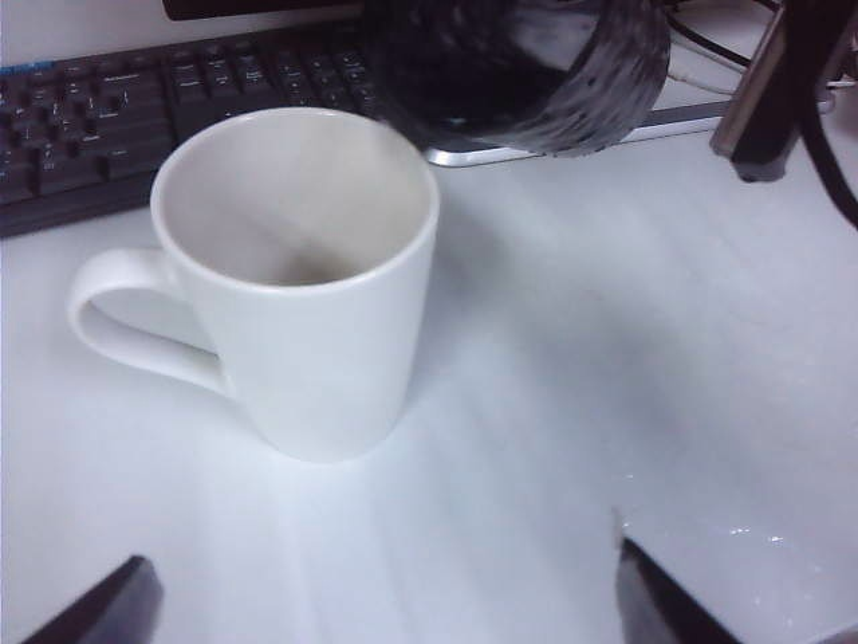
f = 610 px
Operator: How far must the end effector move forward until its tips are level with the keyboard seen at x=95, y=120? A rough figure will do.
Robot: 0.29 metres
Operator: Shift needed to aim at the keyboard seen at x=95, y=120, excluding any forward motion? A rough figure will do.
Robot: left: 0.19 metres / up: 0.01 metres
